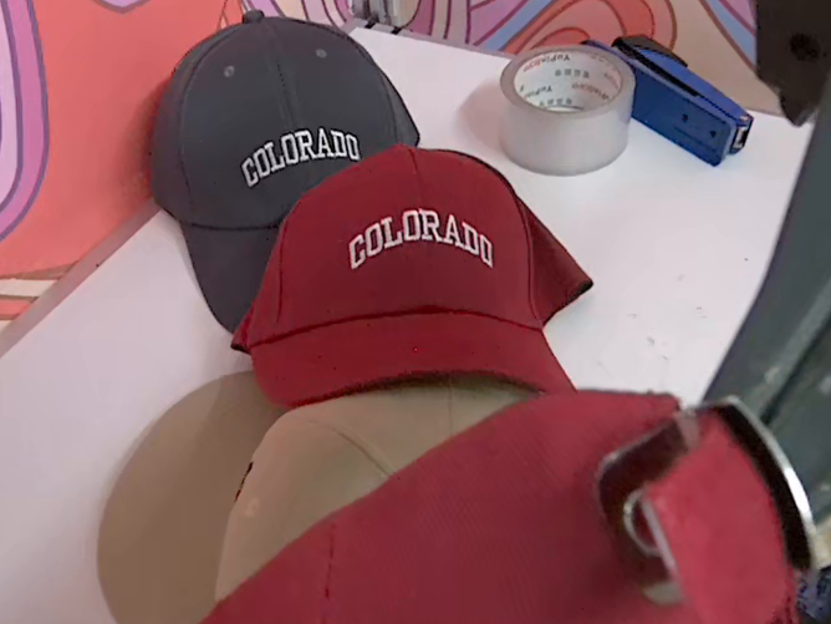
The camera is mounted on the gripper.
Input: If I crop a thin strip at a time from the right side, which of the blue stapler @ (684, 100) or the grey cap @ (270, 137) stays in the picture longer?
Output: the grey cap
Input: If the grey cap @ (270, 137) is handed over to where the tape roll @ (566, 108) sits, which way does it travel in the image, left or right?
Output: right
